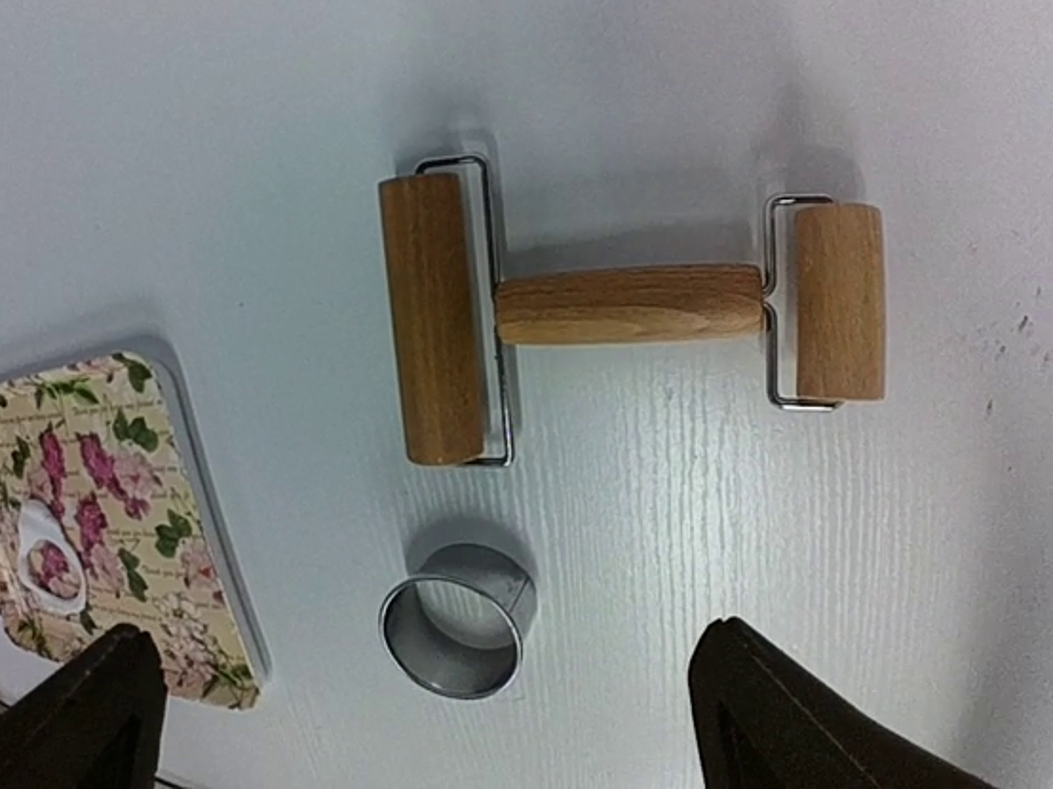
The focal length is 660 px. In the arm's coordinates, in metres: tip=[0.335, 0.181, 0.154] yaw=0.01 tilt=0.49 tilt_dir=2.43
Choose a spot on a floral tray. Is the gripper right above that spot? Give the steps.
Floral tray: pixel (80, 508)
Where the gripper would land: (597, 414)
Error right in the image ~ -0.305 m
Error up in the image ~ -0.096 m
Image right, in the arm's axes = (cos(yaw), sin(yaw)) = (cos(0.01), sin(0.01)) = (1.000, 0.010)
Image up, in the arm's axes = (-sin(yaw), cos(yaw)) = (-0.010, 1.000)
Move = error right * image right + error up * image up = -0.305 * (1.000, 0.010) + (-0.096) * (-0.010, 1.000) = (-0.304, -0.099) m
New position = tip + move = (0.335, 0.181) + (-0.304, -0.099) = (0.031, 0.082) m
Length of the move = sqrt((-0.304)**2 + (-0.099)**2) = 0.320 m
Lined up (within 0.02 m)? 0.320 >= 0.02, so no
